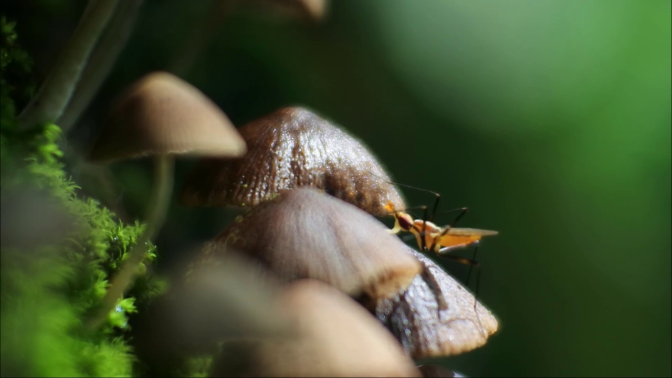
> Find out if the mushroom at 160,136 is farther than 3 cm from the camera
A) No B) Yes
B
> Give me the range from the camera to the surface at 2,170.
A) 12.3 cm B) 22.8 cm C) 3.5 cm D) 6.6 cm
D
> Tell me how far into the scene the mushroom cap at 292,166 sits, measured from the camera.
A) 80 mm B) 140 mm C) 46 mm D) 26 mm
A
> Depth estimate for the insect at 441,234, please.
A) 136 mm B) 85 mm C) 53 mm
B
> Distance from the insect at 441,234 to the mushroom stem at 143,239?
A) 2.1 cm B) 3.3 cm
B
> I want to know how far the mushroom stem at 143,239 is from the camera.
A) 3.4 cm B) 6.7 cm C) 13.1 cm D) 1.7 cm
B
